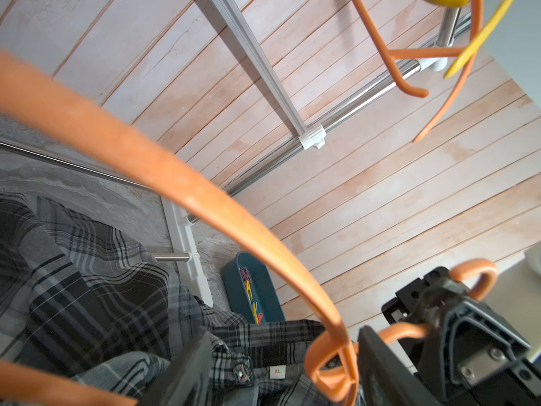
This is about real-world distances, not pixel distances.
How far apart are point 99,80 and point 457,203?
83.3cm

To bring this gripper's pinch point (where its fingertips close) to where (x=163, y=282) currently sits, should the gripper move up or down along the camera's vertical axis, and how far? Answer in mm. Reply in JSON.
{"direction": "down", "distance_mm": 29}

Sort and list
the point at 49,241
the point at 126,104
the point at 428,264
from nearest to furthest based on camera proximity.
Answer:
1. the point at 49,241
2. the point at 126,104
3. the point at 428,264

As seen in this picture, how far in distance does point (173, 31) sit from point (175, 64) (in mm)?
54

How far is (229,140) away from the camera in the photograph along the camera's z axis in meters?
0.67

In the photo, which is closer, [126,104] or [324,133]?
[324,133]

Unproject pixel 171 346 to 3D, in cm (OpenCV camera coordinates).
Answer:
(-9.7, 13.2, 22.8)

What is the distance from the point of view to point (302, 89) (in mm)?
615

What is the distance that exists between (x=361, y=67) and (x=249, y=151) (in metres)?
0.40

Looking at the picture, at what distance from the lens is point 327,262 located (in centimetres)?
68.9

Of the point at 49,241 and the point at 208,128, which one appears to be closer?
the point at 49,241

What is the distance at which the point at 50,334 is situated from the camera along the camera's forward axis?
0.544 ft

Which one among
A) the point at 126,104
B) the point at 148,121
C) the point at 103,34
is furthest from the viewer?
the point at 148,121

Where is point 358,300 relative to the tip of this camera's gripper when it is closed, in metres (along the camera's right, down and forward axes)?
(0.252, 0.214, 0.545)

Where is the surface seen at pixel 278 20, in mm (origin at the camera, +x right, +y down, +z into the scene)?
(18, -336, 454)

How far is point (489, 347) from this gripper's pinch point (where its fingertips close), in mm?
125

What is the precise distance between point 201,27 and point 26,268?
0.41 meters

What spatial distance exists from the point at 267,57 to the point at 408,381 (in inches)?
22.16

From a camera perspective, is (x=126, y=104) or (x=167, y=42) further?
(x=126, y=104)

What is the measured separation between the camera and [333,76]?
62.7 centimetres

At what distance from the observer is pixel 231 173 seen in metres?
0.80

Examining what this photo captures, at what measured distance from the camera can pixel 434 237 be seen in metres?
0.58

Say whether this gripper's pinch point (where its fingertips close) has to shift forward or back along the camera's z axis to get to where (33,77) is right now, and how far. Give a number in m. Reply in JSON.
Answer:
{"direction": "back", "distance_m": 0.049}

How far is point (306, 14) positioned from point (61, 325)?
0.57 metres

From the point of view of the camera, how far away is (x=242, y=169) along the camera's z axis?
2.630 feet

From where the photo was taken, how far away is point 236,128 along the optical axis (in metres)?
0.64

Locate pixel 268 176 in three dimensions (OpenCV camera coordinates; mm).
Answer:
(-3, -88, 813)
